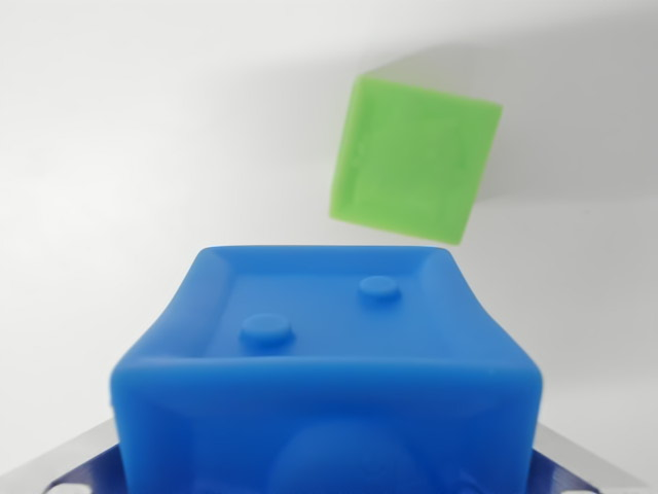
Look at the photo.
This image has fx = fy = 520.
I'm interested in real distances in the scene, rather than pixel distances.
range point column 216, row 385 to point column 122, row 59:
8.4 in
range point column 94, row 54 to point column 392, row 55:
5.3 in
range point column 253, row 117 to point column 322, row 103:
1.3 in
distance from camera to point column 122, row 59:
9.3 in
farther target (point column 216, row 385, point column 253, row 117):
point column 253, row 117
front-most of point column 94, row 54, point column 538, row 333:
point column 94, row 54
camera-to-point column 392, row 55 distance:
9.2 in
